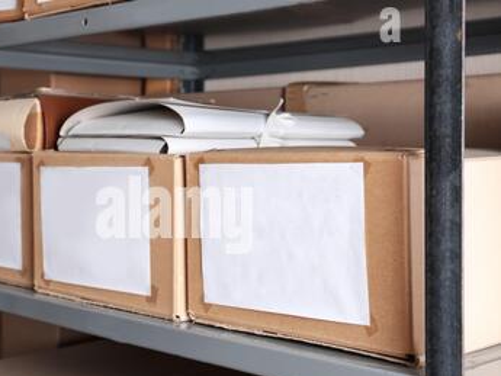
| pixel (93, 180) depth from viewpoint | 206cm |
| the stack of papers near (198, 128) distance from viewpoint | 198cm |
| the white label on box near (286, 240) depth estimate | 179cm |
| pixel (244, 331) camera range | 188cm |
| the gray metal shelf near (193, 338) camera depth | 190cm |
